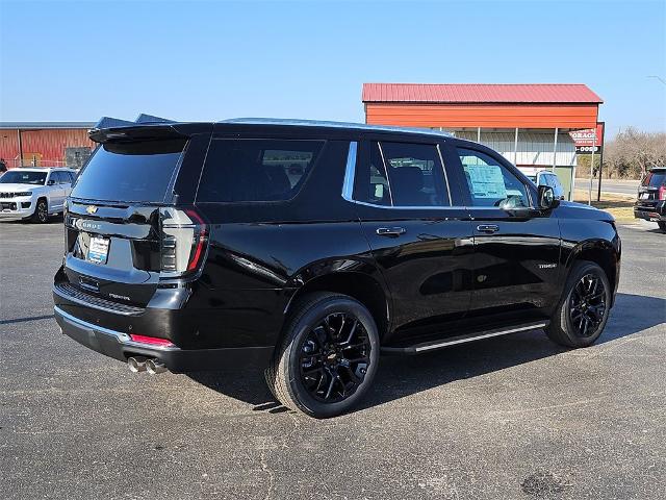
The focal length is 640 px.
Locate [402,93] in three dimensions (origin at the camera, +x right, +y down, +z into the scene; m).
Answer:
(3.08, -6.96, 28.53)

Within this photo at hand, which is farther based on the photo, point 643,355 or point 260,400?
point 643,355

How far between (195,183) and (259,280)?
691mm

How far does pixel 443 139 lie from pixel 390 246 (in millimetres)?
1190

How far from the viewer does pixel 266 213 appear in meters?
3.96

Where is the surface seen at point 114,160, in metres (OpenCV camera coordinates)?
(-1.45, -0.59, 4.28)

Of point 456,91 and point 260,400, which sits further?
point 456,91

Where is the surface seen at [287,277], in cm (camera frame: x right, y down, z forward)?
(-28, 17, 399)

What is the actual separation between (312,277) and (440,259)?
1182 mm

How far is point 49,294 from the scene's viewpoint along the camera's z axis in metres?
8.37

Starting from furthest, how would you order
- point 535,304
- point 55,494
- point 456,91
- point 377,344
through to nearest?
point 456,91, point 535,304, point 377,344, point 55,494

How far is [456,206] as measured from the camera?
502 centimetres

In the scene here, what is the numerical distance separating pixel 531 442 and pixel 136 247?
2680 millimetres

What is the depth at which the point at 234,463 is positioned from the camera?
3.63m

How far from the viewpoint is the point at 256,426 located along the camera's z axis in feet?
13.6

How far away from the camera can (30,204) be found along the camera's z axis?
19562 mm

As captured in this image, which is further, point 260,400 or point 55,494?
point 260,400

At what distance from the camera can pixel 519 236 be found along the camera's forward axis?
540cm

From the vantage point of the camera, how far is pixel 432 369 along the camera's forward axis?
5.44 metres

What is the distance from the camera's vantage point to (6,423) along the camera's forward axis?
13.6 ft

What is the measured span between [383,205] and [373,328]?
88 cm

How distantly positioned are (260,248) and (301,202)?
456 millimetres

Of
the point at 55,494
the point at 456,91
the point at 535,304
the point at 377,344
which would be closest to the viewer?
the point at 55,494
